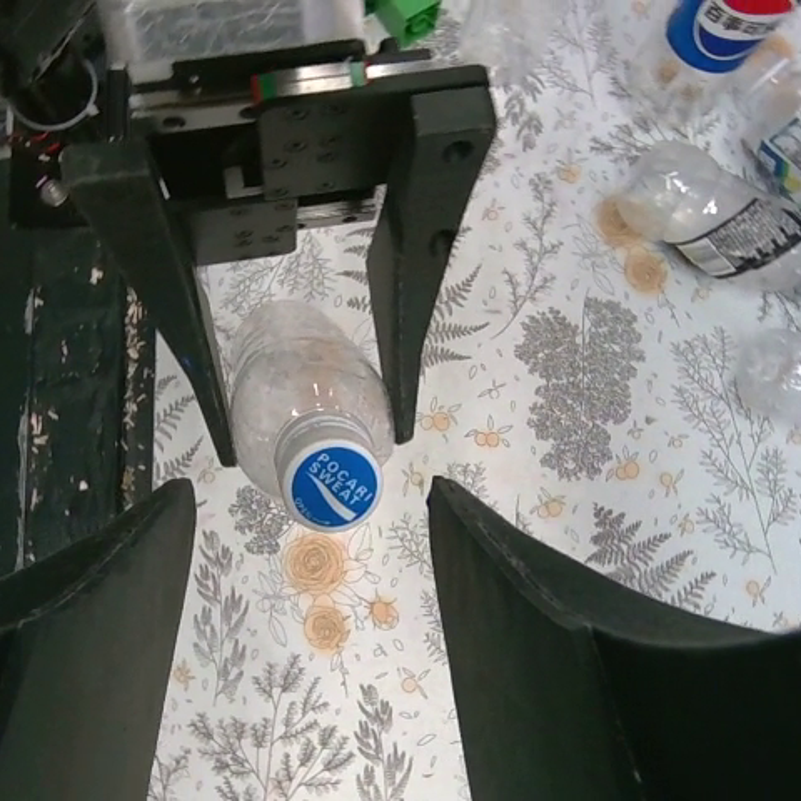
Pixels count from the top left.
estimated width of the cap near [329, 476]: 29 millimeters
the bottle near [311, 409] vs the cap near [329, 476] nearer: the cap
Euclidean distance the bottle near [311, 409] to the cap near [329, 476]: 34 millimeters
